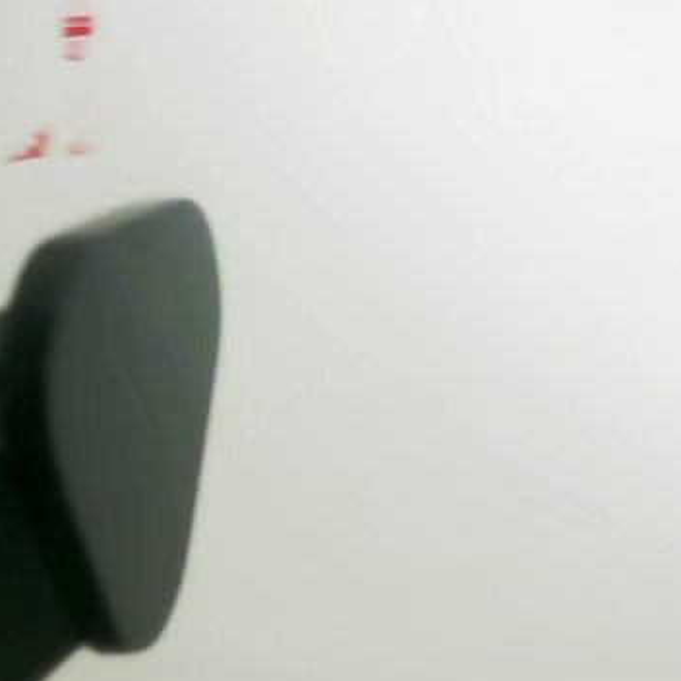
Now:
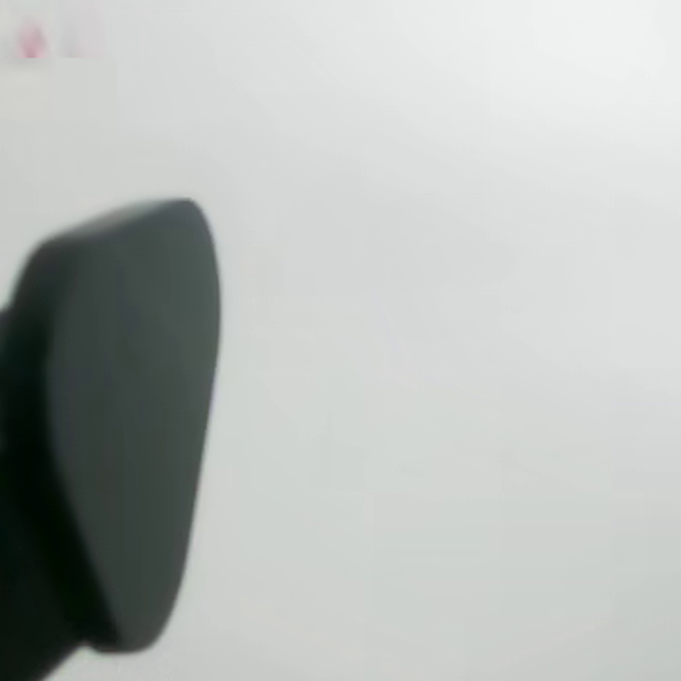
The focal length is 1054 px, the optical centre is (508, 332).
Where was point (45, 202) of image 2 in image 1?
hidden
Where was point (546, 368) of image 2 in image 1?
[532, 428]
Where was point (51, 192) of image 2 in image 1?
hidden
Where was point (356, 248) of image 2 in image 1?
[350, 320]
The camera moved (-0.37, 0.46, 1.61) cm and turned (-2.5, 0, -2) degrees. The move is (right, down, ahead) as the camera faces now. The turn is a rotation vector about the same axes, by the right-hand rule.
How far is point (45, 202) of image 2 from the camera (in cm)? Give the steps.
In image 1: hidden, so can't triangulate
Depth by eye ≈ 29.6 cm
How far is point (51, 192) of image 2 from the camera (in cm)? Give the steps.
In image 1: hidden, so can't triangulate
Depth by eye ≈ 29.6 cm
